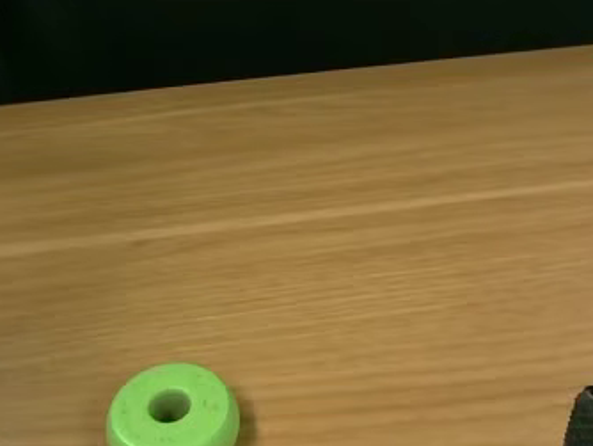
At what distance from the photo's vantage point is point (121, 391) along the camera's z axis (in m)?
0.284

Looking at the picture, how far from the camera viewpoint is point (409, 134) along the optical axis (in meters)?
0.514

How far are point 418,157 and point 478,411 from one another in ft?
0.729

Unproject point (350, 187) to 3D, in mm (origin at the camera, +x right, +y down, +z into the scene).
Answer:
(34, -24, 454)

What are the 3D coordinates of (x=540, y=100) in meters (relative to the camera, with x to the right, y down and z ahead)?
(0.191, -0.097, 0.558)

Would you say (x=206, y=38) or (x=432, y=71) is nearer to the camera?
(x=432, y=71)

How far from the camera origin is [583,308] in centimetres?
35.2

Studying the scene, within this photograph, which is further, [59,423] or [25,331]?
[25,331]

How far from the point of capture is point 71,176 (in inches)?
18.76

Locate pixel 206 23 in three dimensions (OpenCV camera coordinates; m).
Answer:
(-0.093, -0.207, 0.700)

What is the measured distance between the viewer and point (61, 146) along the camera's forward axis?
51.5cm

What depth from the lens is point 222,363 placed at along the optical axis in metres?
0.325

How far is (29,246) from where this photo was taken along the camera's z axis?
407 mm

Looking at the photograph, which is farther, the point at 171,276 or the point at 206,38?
the point at 206,38

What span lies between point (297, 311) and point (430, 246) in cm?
9.3

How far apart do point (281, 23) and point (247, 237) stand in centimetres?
37.0

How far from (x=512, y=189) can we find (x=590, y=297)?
0.105m

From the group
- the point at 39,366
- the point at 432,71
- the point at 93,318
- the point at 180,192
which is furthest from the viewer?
the point at 432,71

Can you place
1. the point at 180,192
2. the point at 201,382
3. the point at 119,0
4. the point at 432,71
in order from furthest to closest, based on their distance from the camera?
the point at 119,0
the point at 432,71
the point at 180,192
the point at 201,382

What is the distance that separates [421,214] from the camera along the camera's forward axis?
0.426 meters

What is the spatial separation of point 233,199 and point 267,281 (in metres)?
0.088

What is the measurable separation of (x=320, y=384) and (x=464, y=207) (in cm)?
16.9

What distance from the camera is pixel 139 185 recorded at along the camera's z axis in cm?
46.4
